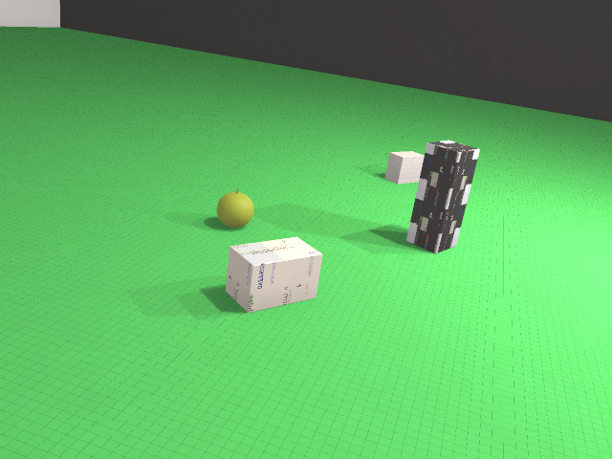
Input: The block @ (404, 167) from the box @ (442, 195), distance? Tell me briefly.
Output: Straight-line distance, the block @ (404, 167) to the box @ (442, 195): 46.0 cm.
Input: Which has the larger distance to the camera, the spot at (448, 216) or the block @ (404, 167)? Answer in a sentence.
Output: Between the spot at (448, 216) and the block @ (404, 167), the more distant from the lens is the block @ (404, 167).
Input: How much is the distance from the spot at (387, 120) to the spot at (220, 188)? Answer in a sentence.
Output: The estimated distance from the spot at (220, 188) to the spot at (387, 120) is 131.8 cm.
